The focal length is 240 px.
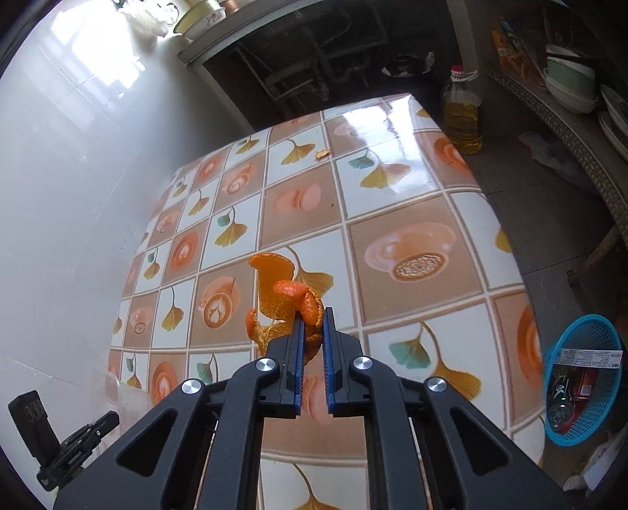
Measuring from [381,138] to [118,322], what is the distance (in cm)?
52.2

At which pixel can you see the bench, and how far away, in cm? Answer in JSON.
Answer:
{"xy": [424, 204], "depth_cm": 19.2}

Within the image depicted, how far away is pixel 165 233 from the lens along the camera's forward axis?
0.397 metres

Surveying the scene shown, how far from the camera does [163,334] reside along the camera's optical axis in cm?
27.0

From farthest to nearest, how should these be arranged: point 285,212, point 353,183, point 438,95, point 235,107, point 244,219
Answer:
1. point 235,107
2. point 438,95
3. point 244,219
4. point 285,212
5. point 353,183

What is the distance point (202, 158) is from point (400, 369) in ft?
1.854

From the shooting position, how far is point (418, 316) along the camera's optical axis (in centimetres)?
15.5

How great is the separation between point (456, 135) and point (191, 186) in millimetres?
892

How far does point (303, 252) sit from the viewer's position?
228 mm

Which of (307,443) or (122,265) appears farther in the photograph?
(122,265)

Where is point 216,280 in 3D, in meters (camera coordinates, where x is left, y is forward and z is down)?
(0.111, 0.265, 0.025)

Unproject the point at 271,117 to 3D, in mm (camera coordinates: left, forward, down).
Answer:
(231, 1216, -822)

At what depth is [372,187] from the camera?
22.7 cm

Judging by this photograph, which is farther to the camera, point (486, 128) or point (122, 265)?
point (486, 128)

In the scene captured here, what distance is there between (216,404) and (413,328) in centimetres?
13.5

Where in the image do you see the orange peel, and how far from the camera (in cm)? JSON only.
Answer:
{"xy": [281, 297], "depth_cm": 11.8}

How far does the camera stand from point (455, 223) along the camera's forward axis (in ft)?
0.562

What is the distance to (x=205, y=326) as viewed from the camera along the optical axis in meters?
0.241

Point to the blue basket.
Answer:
[585, 376]

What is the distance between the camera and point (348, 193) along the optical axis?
0.237m
